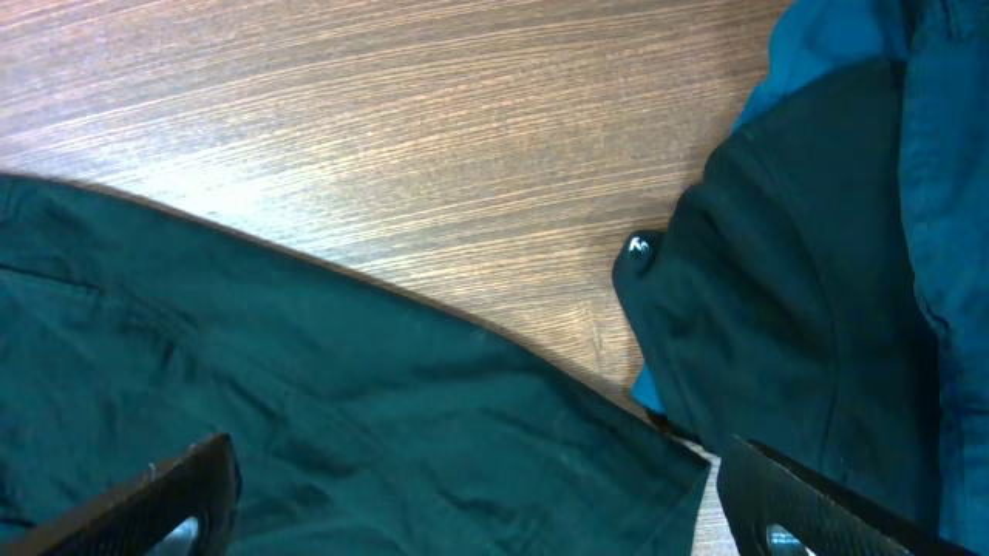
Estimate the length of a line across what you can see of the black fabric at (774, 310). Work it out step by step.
Actual size ~ 14.3 cm
Edges: (634, 329), (911, 293)
Size in the image = sqrt((911 - 634)**2 + (329 - 293)**2) = 279 px
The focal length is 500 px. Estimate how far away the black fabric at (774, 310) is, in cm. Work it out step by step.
Distance = focal length * actual size / size in the image = 500 * 14.3 / 279 = 25.6 cm
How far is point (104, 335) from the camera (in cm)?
32.2
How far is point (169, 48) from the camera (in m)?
0.326
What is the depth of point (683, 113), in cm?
29.3
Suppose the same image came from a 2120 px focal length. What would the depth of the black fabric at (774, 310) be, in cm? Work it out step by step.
Distance = focal length * actual size / size in the image = 2120 * 14.3 / 279 = 108.7 cm
